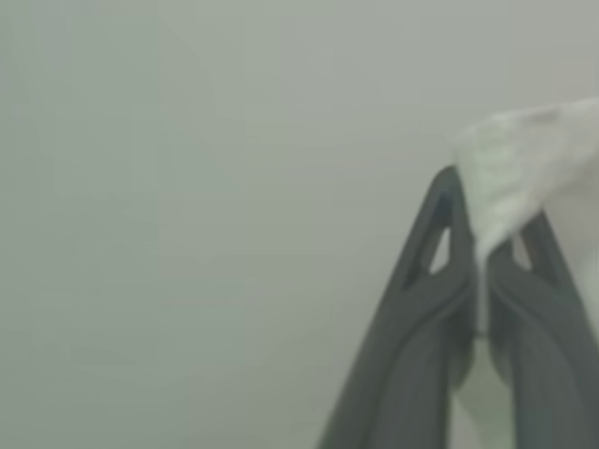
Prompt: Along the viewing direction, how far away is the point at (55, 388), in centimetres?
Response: 43.9cm

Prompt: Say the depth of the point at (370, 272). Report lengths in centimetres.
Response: 36.4cm

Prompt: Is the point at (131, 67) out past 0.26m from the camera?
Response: yep

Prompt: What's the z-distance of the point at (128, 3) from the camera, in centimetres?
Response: 34.1cm

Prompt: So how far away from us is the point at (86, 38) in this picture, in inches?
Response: 13.9in

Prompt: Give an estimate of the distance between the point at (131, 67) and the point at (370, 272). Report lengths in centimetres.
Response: 15.5cm

